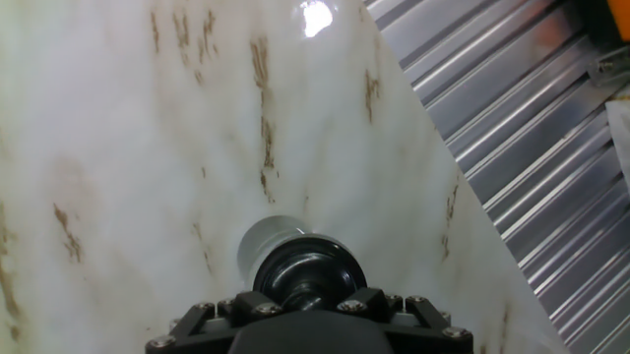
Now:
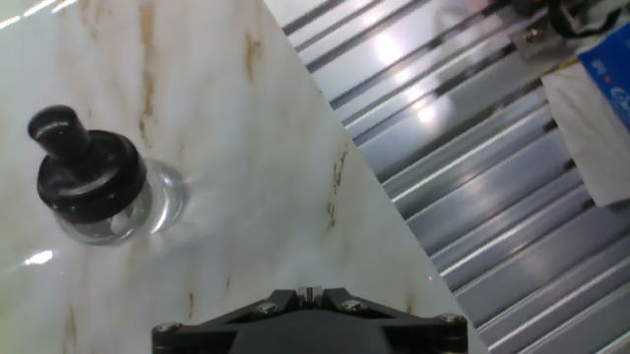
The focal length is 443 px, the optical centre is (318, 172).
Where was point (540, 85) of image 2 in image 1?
[604, 109]
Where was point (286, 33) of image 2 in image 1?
[403, 69]
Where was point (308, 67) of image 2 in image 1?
[423, 102]
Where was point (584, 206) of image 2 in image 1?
[625, 209]
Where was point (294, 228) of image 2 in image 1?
[414, 263]
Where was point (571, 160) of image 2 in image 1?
[621, 173]
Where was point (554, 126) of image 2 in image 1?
[611, 144]
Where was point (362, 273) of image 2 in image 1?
[470, 293]
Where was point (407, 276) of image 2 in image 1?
[504, 289]
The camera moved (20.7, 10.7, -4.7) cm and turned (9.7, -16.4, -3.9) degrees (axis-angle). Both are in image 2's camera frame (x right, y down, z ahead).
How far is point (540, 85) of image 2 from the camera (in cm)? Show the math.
Same point in image 1: (604, 109)
Lens distortion: small
Without the rotation = (604, 109) rotated by (-9.7, 16.4, 3.9) degrees = (831, 208)
Shift in x = 831 − 540 = 291 px
Pixels from centre = 831 − 318 = 513 px
Depth = (focal length × move right − pixels from centre × move ahead) / shift = (443 × 20.7 − 513 × (-4.7)) / 291 = (9170.1 − (-2411.1)) / 291 = 11581.2 / 291 = 39.8 cm
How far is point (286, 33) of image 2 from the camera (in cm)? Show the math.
Same point in image 1: (403, 69)
Lens distortion: small
Without the rotation = (403, 69) rotated by (-9.7, 16.4, 3.9) degrees = (547, 151)
Shift in x = 547 − 286 = 261 px
Pixels from centre = 547 − 318 = 229 px
Depth = (focal length × move right − pixels from centre × move ahead) / shift = (443 × 20.7 − 229 × (-4.7)) / 261 = (9170.1 − (-1076.3)) / 261 = 10246.4 / 261 = 39.3 cm
